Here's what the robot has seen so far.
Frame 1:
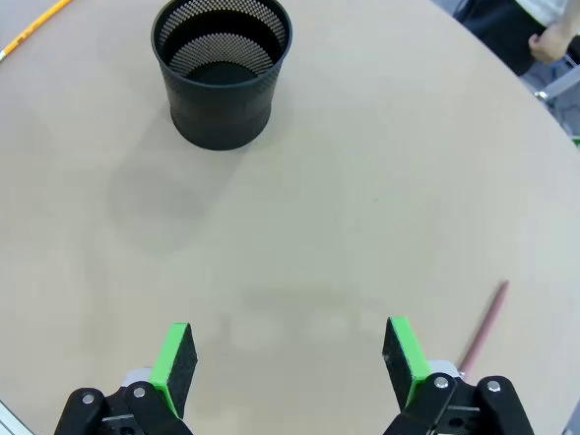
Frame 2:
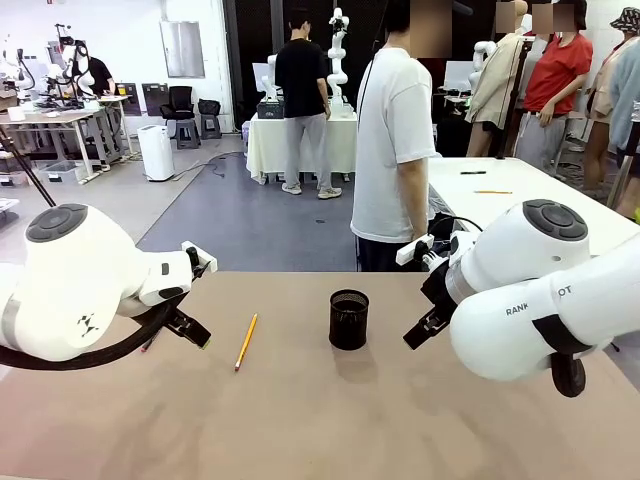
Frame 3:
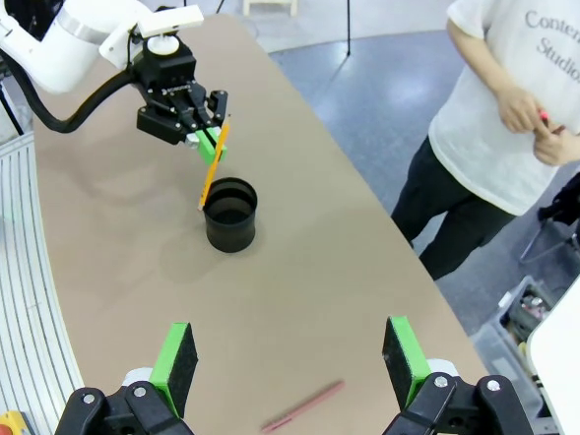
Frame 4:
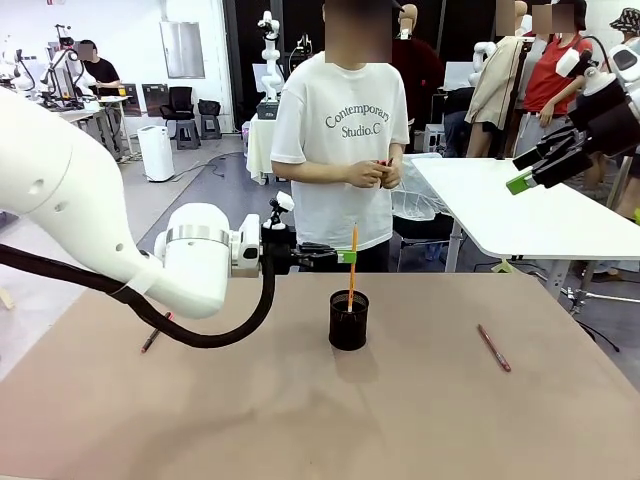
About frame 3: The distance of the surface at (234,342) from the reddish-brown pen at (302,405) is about 139 mm.
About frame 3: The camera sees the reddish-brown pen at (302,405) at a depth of 475 mm.
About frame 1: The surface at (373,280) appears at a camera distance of 277 mm.
